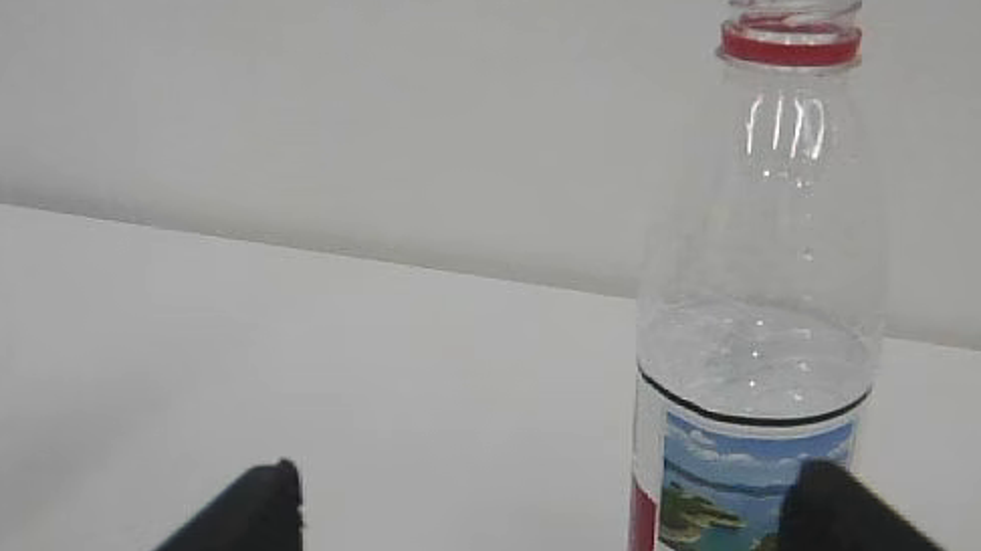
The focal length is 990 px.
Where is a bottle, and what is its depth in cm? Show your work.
Pixel: (761, 301)
Edge pixels: (638, 360), (871, 377)
Size in the image = sqrt((871 - 638)^2 + (377 - 360)^2) = 234 px
True size: about 5.5 cm
Depth = focal length * true size / size in the image = 990 * 5.5 / 234 = 23.3 cm
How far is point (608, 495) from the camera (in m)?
0.384
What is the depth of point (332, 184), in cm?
57.3
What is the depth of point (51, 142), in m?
0.617
